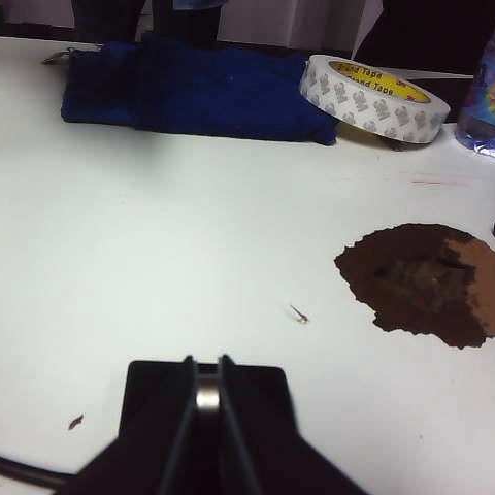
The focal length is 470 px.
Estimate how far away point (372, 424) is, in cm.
17.2
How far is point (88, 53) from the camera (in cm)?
47.9
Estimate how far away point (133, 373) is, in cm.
14.9
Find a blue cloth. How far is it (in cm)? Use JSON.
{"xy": [162, 85], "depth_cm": 36.5}
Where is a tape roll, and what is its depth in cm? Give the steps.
Pixel: (365, 97)
Opposite edges: (305, 72), (439, 127)
Apparent span = √((439 − 305)² + (127 − 72)²) = 145 px
Physical span ≈ 11.1 cm
Depth = focal length × physical span / apparent span = 470 × 11.1 / 145 = 36.0 cm
